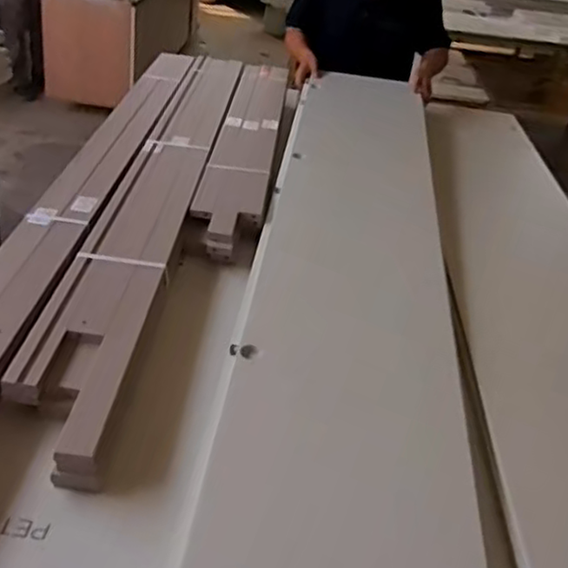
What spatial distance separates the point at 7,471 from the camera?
875mm

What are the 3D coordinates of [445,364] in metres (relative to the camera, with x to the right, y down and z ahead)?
(0.251, 0.123, 1.077)

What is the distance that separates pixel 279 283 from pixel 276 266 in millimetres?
56

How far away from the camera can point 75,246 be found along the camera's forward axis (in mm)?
1192

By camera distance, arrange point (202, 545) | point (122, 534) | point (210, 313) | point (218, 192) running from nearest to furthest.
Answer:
point (202, 545), point (122, 534), point (210, 313), point (218, 192)

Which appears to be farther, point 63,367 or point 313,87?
point 313,87

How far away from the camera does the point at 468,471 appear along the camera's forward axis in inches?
35.15

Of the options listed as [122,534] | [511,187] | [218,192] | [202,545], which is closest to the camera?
[202,545]

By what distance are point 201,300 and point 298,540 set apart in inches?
20.07

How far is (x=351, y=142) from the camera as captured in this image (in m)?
1.634

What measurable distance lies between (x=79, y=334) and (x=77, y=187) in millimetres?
455

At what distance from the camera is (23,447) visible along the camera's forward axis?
0.904m

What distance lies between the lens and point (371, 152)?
1589mm

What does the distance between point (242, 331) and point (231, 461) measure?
0.280 meters

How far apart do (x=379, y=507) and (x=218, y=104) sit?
129.8cm

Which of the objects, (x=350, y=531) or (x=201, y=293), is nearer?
(x=350, y=531)

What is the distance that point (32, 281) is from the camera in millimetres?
1084

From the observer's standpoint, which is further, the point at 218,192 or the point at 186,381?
the point at 218,192

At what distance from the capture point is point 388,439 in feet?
3.022

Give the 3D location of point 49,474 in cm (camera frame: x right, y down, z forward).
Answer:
(-29.6, 23.8, 87.0)

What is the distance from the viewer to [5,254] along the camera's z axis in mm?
1129

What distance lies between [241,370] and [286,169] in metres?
0.665

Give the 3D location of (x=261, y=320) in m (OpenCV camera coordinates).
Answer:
(-0.036, 0.057, 1.115)
